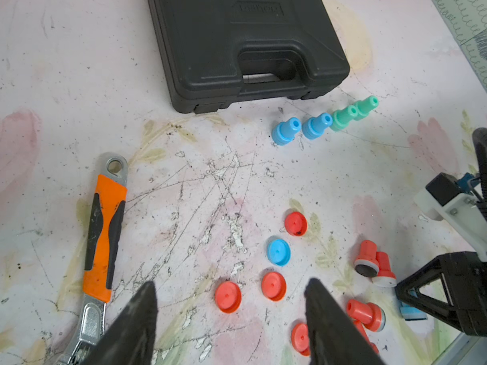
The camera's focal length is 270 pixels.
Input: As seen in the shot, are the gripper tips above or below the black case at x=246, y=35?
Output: below
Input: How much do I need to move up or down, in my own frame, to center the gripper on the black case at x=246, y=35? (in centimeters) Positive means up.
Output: 5.2
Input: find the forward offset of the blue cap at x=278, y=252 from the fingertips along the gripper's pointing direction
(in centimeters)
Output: 15.6
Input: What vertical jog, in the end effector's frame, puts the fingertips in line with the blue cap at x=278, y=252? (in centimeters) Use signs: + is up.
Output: -15.1
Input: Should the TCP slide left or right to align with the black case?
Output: right
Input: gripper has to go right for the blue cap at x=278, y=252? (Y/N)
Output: Y
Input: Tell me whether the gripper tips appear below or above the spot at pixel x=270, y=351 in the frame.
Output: above
